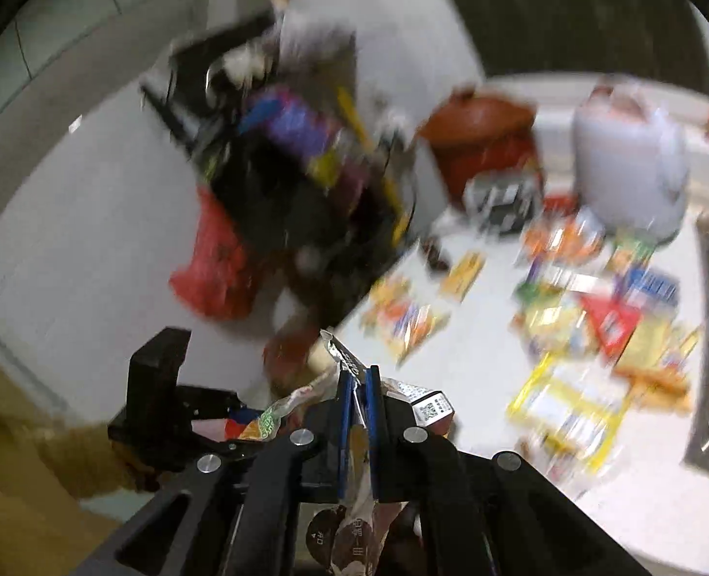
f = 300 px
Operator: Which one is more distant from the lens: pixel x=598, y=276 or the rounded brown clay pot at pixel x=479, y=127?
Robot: Of the pair pixel x=598, y=276 and the rounded brown clay pot at pixel x=479, y=127, the one farther out is the rounded brown clay pot at pixel x=479, y=127.
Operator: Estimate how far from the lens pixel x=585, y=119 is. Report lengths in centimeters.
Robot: Looking through the camera, pixel x=585, y=119 is about 26.4 cm away.
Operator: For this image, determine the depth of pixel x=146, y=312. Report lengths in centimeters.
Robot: Looking through the camera, pixel x=146, y=312 is about 99.8 cm away.
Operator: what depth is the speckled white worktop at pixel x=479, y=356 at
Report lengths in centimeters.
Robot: The speckled white worktop at pixel x=479, y=356 has a depth from the camera of 33.4 cm.
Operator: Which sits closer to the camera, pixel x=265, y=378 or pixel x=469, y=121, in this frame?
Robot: Pixel x=265, y=378 and pixel x=469, y=121 differ in depth, and the closer of them is pixel x=469, y=121.
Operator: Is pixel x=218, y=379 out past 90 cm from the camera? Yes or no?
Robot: yes
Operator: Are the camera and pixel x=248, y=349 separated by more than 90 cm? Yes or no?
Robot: yes
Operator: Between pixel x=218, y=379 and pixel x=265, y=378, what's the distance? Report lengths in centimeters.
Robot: Taking depth into account, pixel x=218, y=379 and pixel x=265, y=378 are 24.5 cm apart.
